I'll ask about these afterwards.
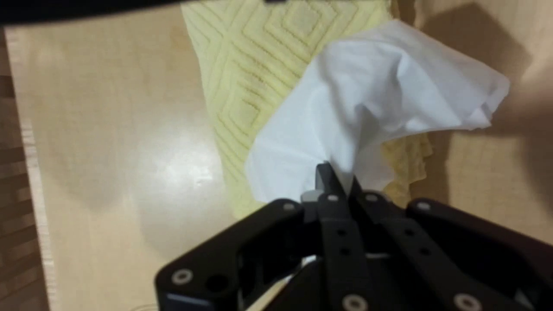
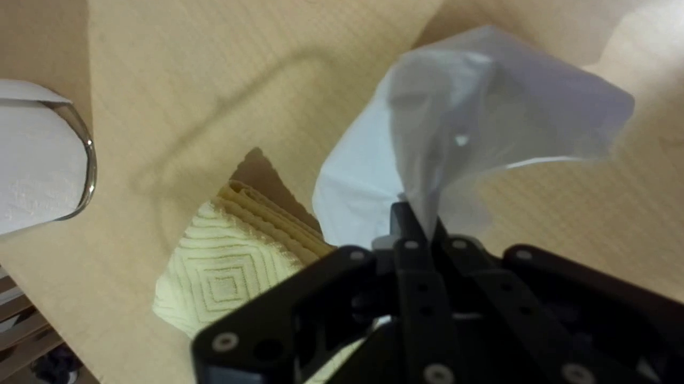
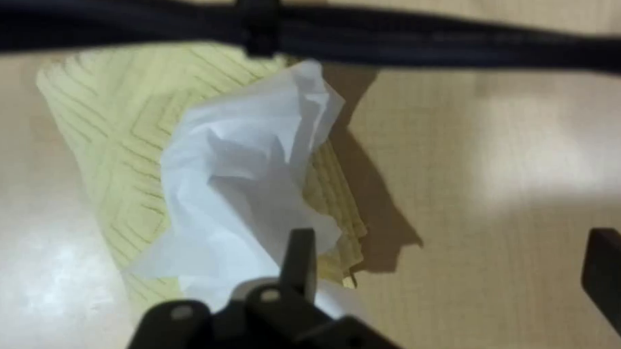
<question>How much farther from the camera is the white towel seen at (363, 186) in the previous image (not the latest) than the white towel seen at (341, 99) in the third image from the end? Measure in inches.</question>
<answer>1.1 inches</answer>
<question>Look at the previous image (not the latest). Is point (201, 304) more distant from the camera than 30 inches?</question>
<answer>no</answer>
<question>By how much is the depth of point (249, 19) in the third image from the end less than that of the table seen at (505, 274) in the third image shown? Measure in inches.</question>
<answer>6.7 inches</answer>
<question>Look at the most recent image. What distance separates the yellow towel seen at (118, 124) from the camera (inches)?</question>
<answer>12.8 inches</answer>
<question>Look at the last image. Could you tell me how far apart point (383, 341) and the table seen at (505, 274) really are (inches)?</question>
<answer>13.4 inches</answer>
